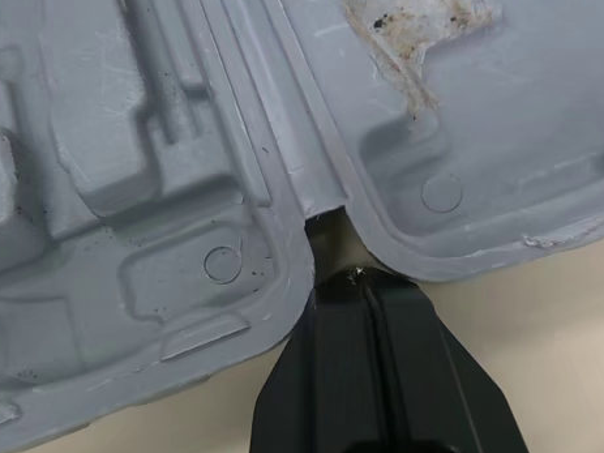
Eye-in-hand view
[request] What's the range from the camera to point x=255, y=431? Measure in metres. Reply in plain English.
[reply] Relative to the camera, point x=255, y=431 sits at a depth of 0.062 m.
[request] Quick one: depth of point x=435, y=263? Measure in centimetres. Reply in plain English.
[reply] Point x=435, y=263 sits 8.6 cm from the camera.
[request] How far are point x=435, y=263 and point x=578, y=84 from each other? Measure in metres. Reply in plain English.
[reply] The actual distance between point x=435, y=263 and point x=578, y=84 is close to 0.053 m.
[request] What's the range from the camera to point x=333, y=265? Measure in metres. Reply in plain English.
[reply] Seen from the camera, point x=333, y=265 lies at a depth of 0.090 m.
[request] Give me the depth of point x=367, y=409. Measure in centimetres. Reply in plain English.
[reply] The camera sees point x=367, y=409 at a depth of 6.0 cm.
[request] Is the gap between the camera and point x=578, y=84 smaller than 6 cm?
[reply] No
